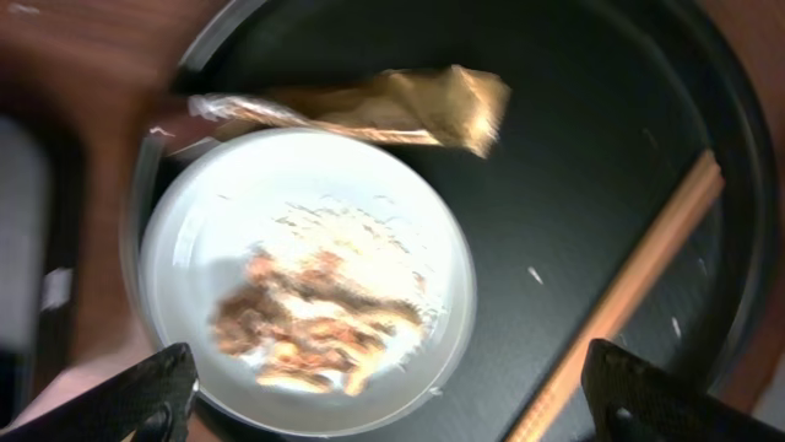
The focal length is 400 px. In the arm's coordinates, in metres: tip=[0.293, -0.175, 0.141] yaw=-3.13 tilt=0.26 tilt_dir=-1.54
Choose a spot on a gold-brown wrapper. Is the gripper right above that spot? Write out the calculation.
Gold-brown wrapper: pixel (437, 108)
Going straight down, the gripper lands at: (393, 231)
Offset right in the picture: about 0.021 m
Offset up in the picture: about 0.068 m
Picture right, in the arm's axes = (cos(yaw), sin(yaw)) = (cos(-3.13), sin(-3.13)) = (-1.000, -0.012)
Picture up, in the arm's axes = (-sin(yaw), cos(yaw)) = (0.012, -1.000)
Move = offset right * picture right + offset up * picture up = 0.021 * (-1.000, -0.012) + 0.068 * (0.012, -1.000) = (-0.020, -0.068) m
New position = tip + move = (0.293, -0.175) + (-0.020, -0.068) = (0.273, -0.243) m
Length of the move = sqrt((-0.020)^2 + (-0.068)^2) = 0.071 m
Lined up (within 0.02 m)? 0.071 >= 0.02, so no
